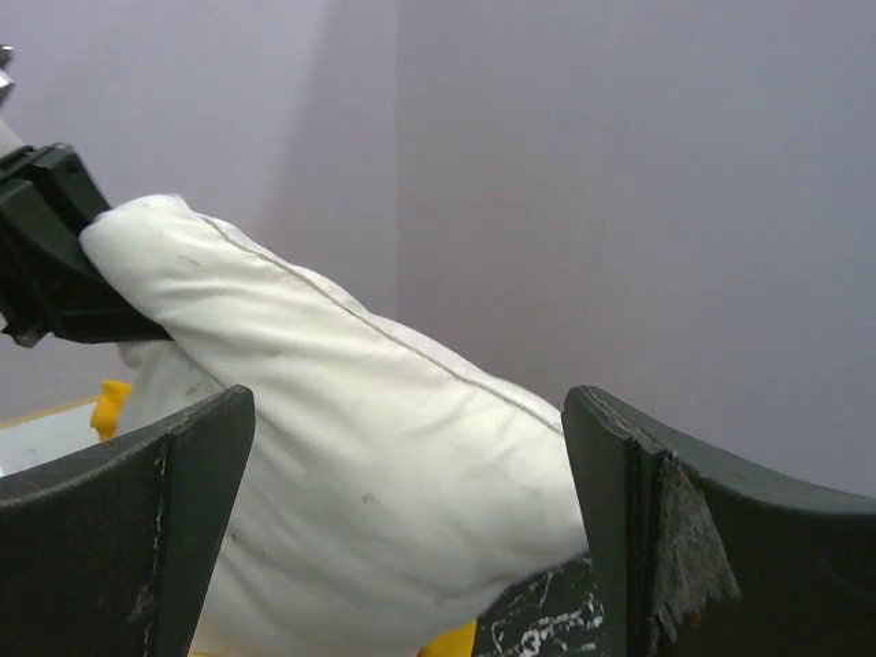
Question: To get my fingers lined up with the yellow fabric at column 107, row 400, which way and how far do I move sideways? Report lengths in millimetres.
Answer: Left 256 millimetres

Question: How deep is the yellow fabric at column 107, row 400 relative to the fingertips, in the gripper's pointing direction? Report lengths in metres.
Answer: 0.154 metres

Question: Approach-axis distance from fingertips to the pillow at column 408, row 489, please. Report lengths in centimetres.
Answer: 2.9 centimetres

